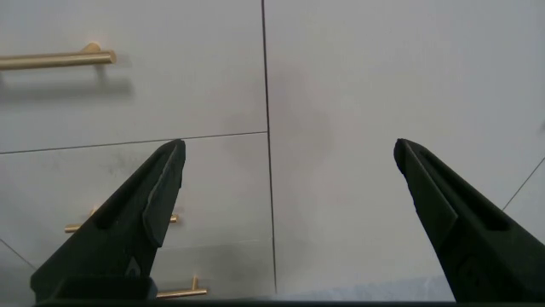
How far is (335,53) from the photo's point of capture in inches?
12.16

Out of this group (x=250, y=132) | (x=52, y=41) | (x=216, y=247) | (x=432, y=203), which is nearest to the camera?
(x=432, y=203)

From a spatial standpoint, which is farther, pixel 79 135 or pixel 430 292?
pixel 430 292

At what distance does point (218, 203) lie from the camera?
1.410 feet

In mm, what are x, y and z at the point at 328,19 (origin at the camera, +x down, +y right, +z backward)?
(-137, 59, -282)

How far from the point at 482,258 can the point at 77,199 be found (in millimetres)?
472

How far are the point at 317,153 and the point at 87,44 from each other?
0.30m

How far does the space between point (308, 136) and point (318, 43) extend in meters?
0.13

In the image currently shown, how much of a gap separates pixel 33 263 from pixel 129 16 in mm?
505

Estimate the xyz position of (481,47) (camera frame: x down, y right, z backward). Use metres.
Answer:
(-0.127, 0.255, -0.330)

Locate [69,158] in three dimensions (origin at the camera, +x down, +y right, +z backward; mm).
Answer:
(7, -255, -348)

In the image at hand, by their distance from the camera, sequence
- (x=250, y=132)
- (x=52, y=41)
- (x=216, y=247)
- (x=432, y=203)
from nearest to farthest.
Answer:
(x=432, y=203) → (x=52, y=41) → (x=250, y=132) → (x=216, y=247)

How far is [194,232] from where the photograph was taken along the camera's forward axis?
47.3 cm

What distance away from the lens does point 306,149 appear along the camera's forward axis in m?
0.40

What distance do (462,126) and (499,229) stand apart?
0.41m

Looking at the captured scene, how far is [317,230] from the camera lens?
1.749ft

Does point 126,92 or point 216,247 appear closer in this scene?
point 126,92

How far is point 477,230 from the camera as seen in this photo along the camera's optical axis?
0.07 metres

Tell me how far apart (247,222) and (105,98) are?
283 mm

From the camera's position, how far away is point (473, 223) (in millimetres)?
76

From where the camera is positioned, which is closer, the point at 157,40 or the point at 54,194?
the point at 157,40

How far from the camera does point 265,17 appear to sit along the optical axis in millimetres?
272

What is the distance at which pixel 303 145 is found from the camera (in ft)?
1.29
